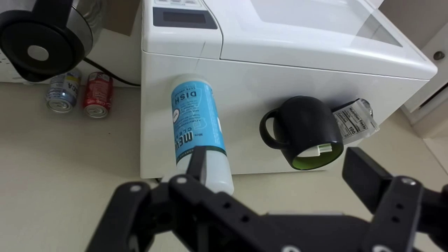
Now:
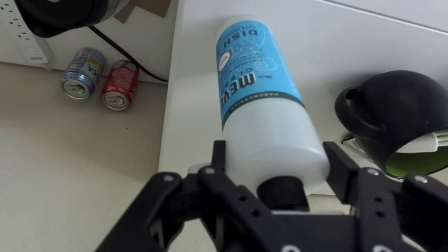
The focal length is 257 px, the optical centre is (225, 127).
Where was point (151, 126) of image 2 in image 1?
[129, 129]
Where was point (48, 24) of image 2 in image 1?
[39, 73]
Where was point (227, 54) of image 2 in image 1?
[177, 111]
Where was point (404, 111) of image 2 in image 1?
[301, 130]
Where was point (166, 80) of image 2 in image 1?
[137, 85]
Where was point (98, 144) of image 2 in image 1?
[86, 150]
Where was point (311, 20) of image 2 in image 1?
[236, 72]
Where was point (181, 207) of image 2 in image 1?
on the gripper
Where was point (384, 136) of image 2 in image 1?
[289, 147]
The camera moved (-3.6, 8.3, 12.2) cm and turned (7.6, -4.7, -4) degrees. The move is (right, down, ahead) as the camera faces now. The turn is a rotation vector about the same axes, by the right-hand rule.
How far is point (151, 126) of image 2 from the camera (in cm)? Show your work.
In image 1: (129, 129)
Lens distortion: small
With the camera's turn undone = (129, 129) rotated by (-7.6, 4.7, 4) degrees = (151, 157)
Parallax in y = 157 − 126 = 31 px
Pixels from centre = 157 − 127 = 30 px
Depth = (focal length × move down − pixels from centre × move ahead) / parallax = (257 × 8.3 − 30 × 12.2) / 31 = (2133.1 − 366) / 31 = 1767.1 / 31 = 57.0 cm
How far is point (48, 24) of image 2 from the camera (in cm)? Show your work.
In image 1: (39, 73)
Lens distortion: small
With the camera's turn undone = (39, 73) rotated by (-7.6, 4.7, 4) degrees = (75, 99)
Parallax in y = 99 − 24 = 75 px
Pixels from centre = 99 − 127 = -28 px
Depth = (focal length × move down − pixels from centre × move ahead) / parallax = (257 × 8.3 − (-28) × 12.2) / 75 = (2133.1 − (-341.6)) / 75 = 2474.7 / 75 = 33.0 cm
